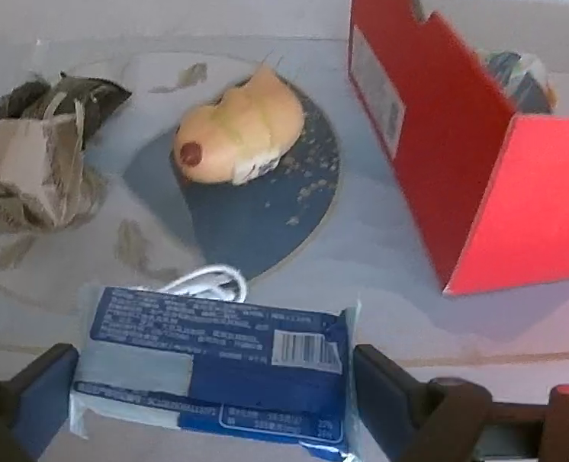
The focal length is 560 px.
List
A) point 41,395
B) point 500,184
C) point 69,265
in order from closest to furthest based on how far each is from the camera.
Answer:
point 41,395 < point 500,184 < point 69,265

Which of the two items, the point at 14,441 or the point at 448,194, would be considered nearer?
the point at 14,441

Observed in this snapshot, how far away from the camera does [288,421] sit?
0.391ft

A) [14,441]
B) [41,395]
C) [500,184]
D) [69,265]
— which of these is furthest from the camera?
[69,265]

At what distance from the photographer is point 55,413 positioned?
0.108 meters

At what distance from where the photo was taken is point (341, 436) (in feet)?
0.391

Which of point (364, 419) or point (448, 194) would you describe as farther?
point (448, 194)

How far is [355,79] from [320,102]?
1.18 inches

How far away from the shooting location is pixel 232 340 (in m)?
0.129

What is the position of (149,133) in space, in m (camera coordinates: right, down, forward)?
(-0.079, -0.057, 0.330)

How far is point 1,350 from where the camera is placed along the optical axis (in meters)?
0.229

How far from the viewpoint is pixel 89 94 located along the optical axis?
32.0 cm

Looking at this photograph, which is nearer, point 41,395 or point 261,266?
point 41,395

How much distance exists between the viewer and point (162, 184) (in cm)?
30.1

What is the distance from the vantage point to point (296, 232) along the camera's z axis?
28.2cm

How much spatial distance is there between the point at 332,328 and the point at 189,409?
38 millimetres

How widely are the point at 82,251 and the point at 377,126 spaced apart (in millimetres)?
182

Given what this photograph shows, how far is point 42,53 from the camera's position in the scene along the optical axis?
0.408 metres

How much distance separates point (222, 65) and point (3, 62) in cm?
17.4

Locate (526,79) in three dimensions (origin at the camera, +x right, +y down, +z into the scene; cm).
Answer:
(14.7, -8.9, 31.6)

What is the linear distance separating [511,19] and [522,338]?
23.9cm

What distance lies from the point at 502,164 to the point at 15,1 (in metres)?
0.495

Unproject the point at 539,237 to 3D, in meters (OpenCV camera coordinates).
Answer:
(0.113, 0.003, 0.237)
